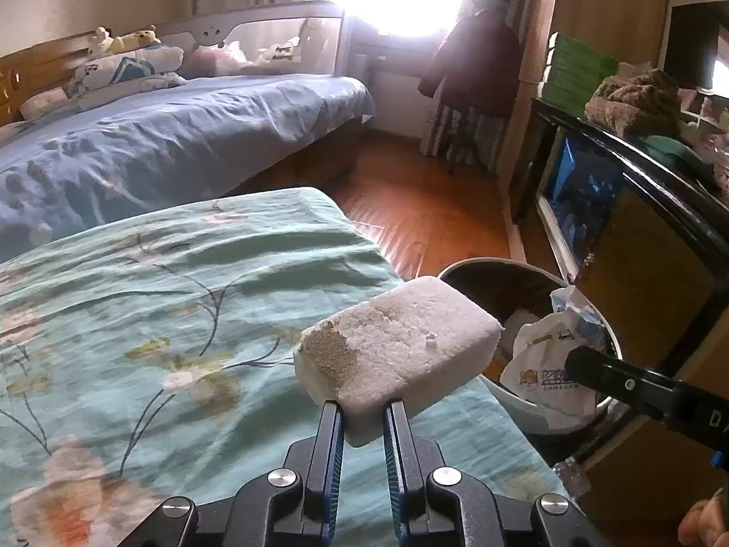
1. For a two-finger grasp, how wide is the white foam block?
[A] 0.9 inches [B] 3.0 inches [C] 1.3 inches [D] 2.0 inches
D
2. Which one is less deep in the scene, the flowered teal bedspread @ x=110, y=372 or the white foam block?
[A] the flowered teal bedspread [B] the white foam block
B
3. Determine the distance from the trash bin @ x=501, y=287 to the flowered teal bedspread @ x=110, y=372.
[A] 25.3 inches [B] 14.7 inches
B
